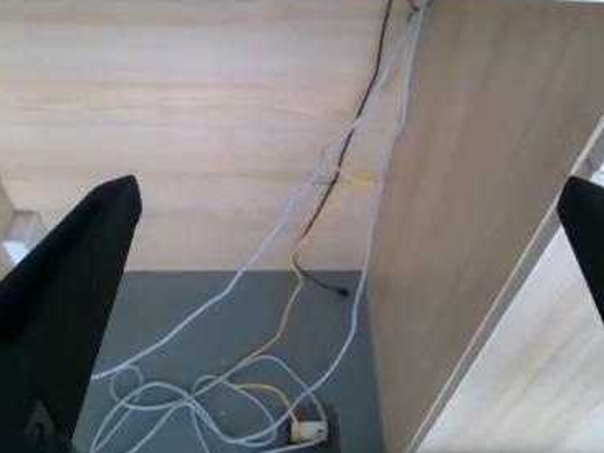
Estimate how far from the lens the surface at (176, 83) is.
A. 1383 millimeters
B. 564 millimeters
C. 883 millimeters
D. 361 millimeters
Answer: C.
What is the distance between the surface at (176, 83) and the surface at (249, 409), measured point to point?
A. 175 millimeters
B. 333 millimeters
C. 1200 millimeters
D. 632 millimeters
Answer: D.
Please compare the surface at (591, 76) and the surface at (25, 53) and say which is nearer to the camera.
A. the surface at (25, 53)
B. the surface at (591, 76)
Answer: B.
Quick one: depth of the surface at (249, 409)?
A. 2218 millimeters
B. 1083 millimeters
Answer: B.
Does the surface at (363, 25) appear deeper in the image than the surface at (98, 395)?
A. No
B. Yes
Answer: A.
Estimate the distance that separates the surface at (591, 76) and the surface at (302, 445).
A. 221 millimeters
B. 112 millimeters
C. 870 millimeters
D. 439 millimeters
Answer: C.
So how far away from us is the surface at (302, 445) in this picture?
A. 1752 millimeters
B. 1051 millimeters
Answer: B.
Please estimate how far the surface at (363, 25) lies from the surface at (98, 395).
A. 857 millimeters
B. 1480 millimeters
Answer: A.
